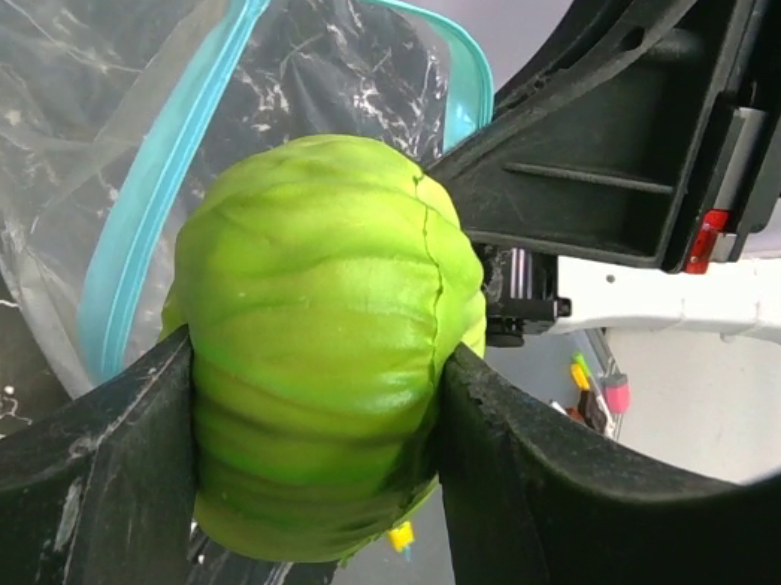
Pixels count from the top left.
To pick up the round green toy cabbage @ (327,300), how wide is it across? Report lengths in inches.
About 2.3 in, judging by the image.
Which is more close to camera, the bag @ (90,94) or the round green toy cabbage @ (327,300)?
Should be the round green toy cabbage.
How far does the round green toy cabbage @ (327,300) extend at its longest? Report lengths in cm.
About 8.4 cm, I think.
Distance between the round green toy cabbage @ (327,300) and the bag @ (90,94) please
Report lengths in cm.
About 29.9 cm.
